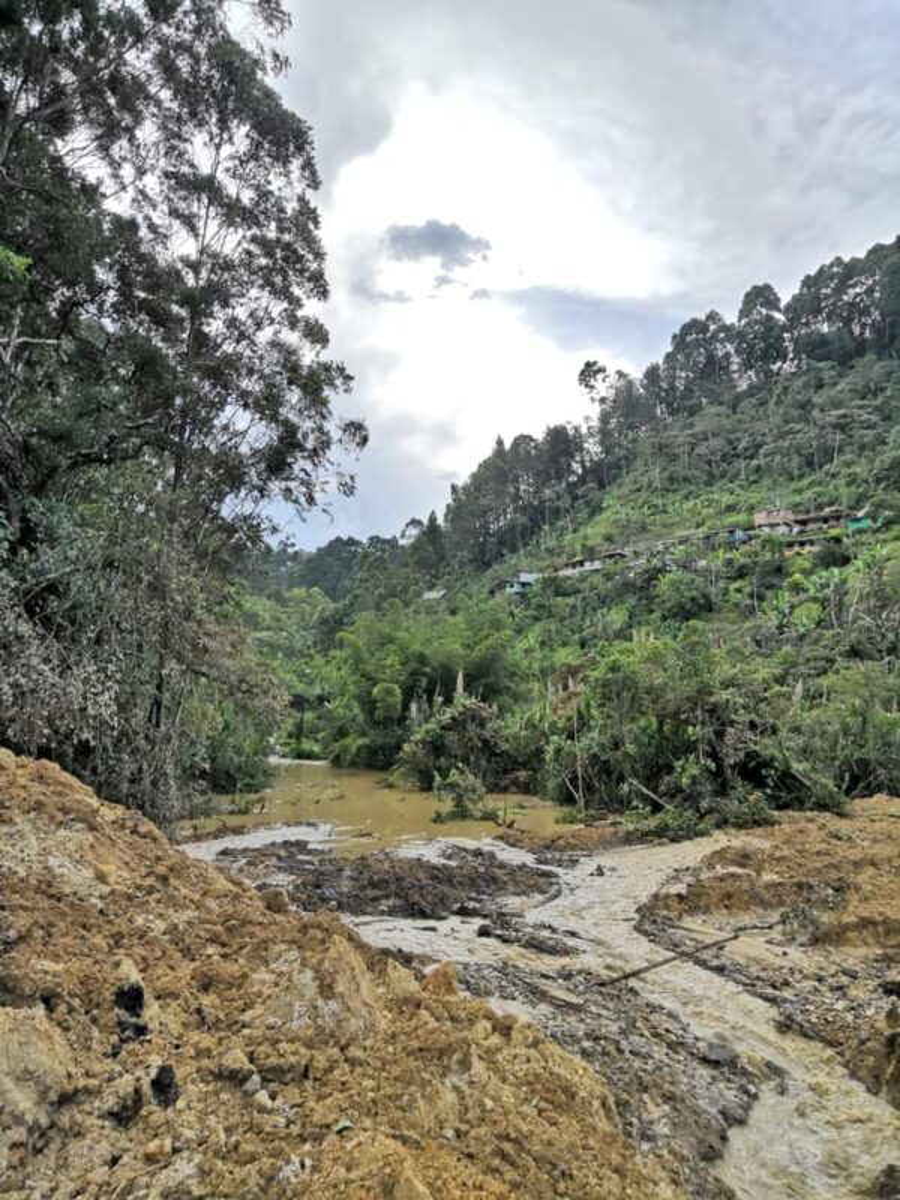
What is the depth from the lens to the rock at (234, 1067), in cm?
322.3
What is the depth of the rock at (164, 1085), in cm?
305.9
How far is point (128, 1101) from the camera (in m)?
2.94
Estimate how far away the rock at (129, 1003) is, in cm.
347.5
